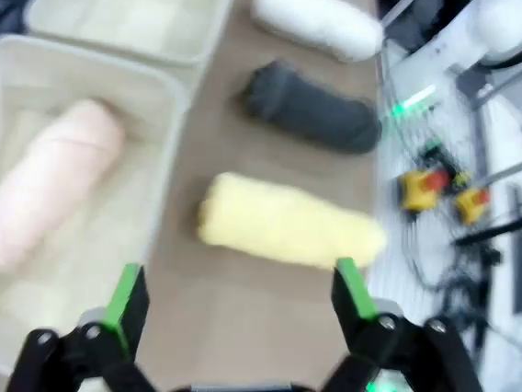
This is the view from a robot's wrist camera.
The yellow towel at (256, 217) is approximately 85 mm in width.
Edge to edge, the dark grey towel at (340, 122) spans 69 mm.
